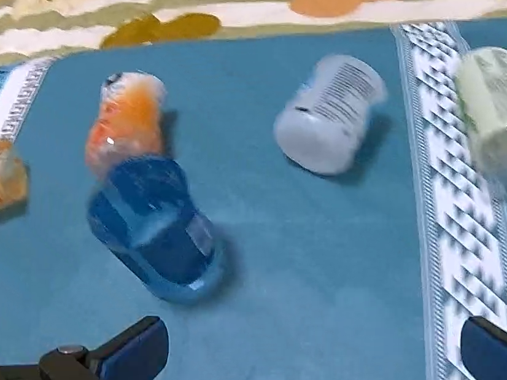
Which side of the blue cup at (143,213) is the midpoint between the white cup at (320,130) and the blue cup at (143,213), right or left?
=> right
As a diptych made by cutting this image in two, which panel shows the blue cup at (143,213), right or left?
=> left
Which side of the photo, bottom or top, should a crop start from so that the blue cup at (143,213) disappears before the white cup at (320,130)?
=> bottom
